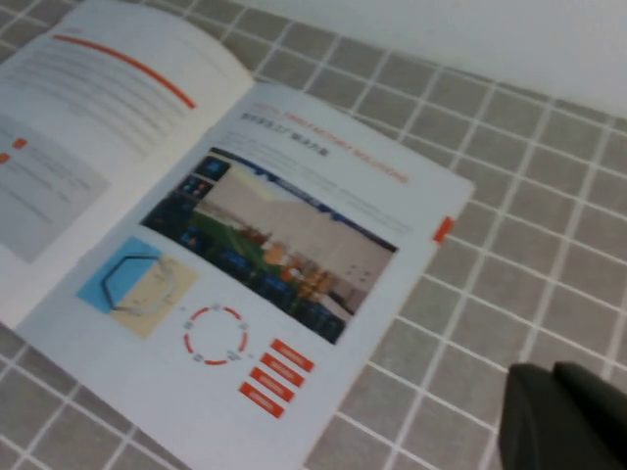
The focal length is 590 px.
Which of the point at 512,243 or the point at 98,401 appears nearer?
the point at 98,401

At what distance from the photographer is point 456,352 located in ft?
1.276

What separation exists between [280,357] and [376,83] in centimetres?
26.3

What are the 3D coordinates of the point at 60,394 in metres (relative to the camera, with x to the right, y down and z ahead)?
(-0.159, 0.093, 0.379)

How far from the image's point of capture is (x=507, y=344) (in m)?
0.391

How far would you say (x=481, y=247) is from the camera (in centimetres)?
43.1

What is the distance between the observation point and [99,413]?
14.67 inches

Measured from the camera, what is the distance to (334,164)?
0.469 meters

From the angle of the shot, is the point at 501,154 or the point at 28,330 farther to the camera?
the point at 501,154

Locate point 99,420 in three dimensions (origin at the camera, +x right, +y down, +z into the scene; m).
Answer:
(-0.131, 0.107, 0.370)

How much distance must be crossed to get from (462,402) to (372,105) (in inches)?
10.20

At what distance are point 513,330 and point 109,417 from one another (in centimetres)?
26.5

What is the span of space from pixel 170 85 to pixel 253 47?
0.085 metres

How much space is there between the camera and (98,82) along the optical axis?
52.2 cm

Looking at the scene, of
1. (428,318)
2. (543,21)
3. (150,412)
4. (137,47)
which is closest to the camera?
(150,412)

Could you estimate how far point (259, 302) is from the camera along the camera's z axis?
1.334 feet

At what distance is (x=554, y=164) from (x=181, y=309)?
305mm

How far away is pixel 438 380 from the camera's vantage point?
0.379 metres

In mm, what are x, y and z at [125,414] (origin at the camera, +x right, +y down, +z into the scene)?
(-115, 104, 371)

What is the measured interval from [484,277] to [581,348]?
0.075m

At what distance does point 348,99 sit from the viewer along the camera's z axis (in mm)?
509

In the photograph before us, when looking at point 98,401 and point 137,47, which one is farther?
point 137,47

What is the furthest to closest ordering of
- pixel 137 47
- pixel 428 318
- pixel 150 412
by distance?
pixel 137 47 → pixel 428 318 → pixel 150 412
